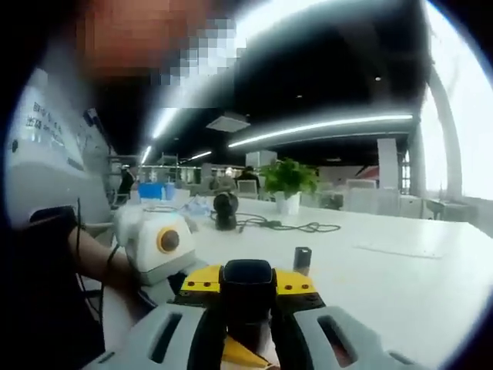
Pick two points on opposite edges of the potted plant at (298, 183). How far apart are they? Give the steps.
Actual size ≈ 27.4 cm
Endpoints: (269, 192), (315, 179)
Apparent size = √((315 − 269)² + (192 − 179)²) = 48 px
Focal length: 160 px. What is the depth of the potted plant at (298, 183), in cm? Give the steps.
Depth = focal length × actual size / apparent size = 160 × 27.4 / 48 = 91.3 cm
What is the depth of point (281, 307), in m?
0.061
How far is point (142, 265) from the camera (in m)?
0.124
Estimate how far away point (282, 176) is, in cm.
88.2
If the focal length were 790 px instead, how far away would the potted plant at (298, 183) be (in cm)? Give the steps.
Depth = focal length × actual size / apparent size = 790 × 27.4 / 48 = 451.0 cm
